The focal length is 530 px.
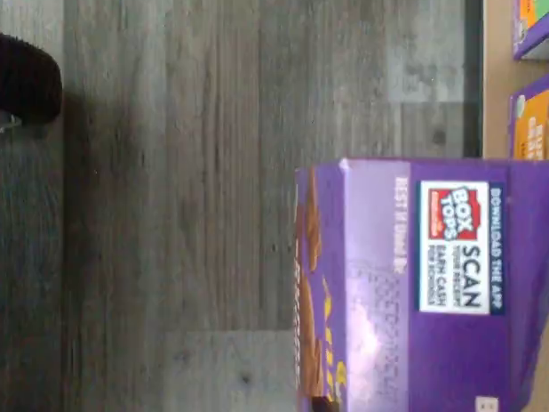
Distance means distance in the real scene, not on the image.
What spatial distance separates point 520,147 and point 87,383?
49.7 centimetres

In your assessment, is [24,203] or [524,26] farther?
[24,203]

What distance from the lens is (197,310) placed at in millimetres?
583

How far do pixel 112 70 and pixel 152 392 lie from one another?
35.2cm

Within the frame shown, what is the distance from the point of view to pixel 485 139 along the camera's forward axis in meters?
0.519

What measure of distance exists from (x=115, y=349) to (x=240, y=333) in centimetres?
13.6

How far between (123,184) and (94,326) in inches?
6.14

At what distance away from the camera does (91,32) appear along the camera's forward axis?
0.595 meters

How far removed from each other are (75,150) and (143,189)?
0.085 m

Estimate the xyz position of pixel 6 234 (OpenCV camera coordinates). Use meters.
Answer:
(-0.291, 0.031, 0.588)

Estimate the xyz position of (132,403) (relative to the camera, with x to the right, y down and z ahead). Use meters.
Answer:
(-0.153, 0.213, 0.580)

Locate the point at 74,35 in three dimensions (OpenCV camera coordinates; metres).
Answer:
(-0.219, -0.186, 0.595)

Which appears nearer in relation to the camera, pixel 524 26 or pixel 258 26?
pixel 524 26

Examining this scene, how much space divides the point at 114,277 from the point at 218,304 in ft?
0.383

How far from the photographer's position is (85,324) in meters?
0.583

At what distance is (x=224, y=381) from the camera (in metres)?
0.579

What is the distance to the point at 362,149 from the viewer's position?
587mm

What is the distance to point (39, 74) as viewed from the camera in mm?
460

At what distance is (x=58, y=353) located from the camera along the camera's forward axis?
583mm

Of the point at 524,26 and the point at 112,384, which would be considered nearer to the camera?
the point at 524,26

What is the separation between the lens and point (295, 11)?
593 millimetres
